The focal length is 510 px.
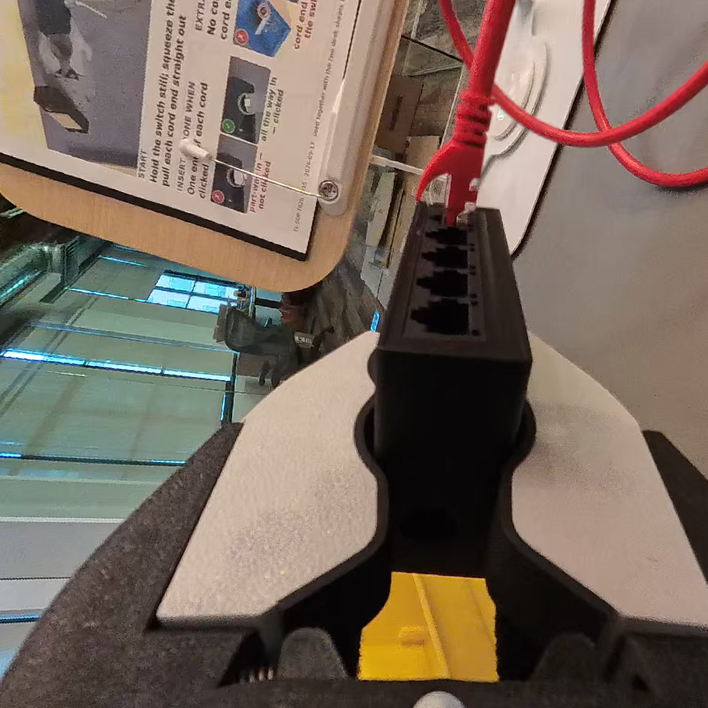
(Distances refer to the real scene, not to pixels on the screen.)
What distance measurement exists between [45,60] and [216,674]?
37.0 cm

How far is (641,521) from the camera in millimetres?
68

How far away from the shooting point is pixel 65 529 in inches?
120.96

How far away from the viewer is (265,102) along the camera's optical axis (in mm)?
309

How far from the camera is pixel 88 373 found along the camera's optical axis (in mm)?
5419

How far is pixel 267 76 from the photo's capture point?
0.997 feet

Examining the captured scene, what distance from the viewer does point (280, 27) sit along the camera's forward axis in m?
0.294

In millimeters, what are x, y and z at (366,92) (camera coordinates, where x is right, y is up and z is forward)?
(11, 145, 290)

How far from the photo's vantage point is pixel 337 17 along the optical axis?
28.3 centimetres

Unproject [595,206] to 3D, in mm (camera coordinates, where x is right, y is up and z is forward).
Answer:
(142, 86, 277)

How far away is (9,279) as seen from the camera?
517.0cm

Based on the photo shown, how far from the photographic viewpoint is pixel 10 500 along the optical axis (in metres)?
3.293

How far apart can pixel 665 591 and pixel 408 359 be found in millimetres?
47

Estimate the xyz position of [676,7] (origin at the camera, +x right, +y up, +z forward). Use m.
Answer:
(0.165, 0.177, 0.237)
